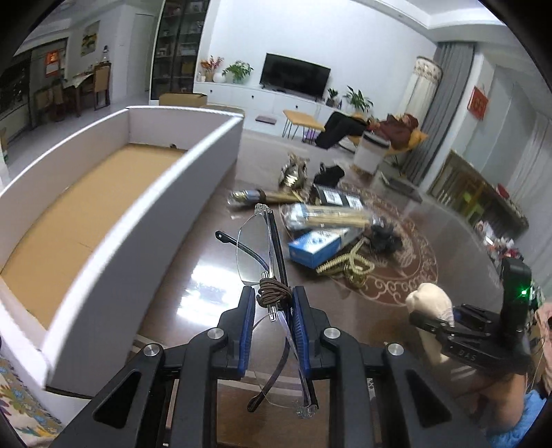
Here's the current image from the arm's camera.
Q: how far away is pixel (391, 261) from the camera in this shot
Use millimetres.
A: 327
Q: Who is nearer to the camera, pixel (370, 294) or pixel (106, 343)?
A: pixel (106, 343)
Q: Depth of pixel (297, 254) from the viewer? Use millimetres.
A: 265
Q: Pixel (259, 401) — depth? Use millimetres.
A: 151
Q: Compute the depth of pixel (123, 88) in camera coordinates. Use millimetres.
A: 2702
